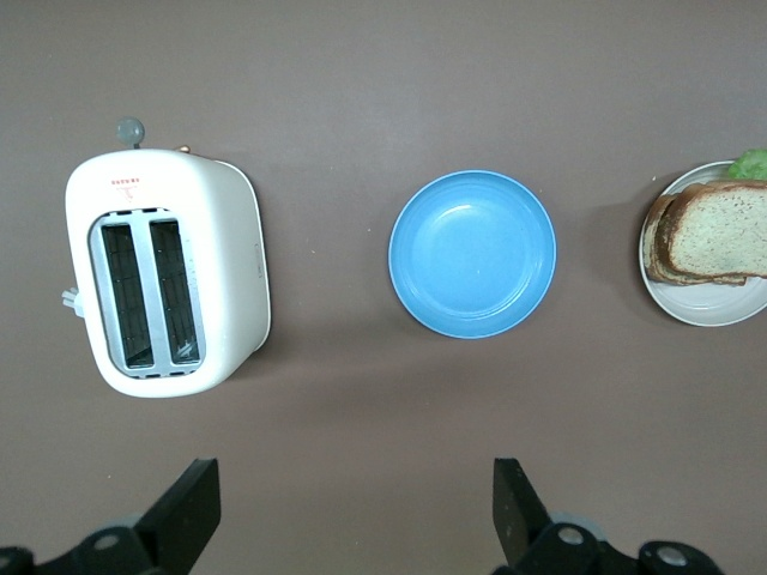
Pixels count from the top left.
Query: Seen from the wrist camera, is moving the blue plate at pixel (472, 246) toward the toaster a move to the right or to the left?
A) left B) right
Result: A) left
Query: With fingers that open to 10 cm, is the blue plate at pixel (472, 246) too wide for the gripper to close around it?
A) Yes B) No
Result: A) Yes
